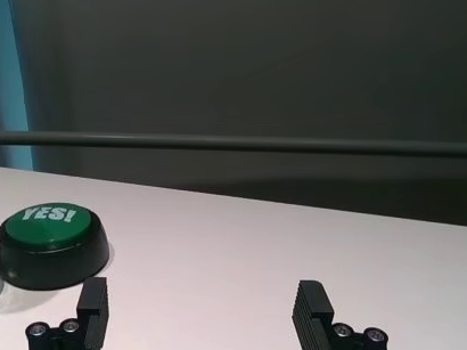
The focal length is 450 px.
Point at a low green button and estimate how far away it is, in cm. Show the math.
Position in the image: (52, 244)
Edge pixels: (1, 252), (107, 240)
Size in pixels = sqrt((107 - 1)**2 + (252 - 240)**2) = 107 px
Real size ~ 7.8 cm
Distance from the camera = focal length * real size / size in pixels = 450 * 7.8 / 107 = 32.8 cm
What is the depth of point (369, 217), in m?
0.422
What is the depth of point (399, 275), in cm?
33.8
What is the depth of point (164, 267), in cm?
34.7
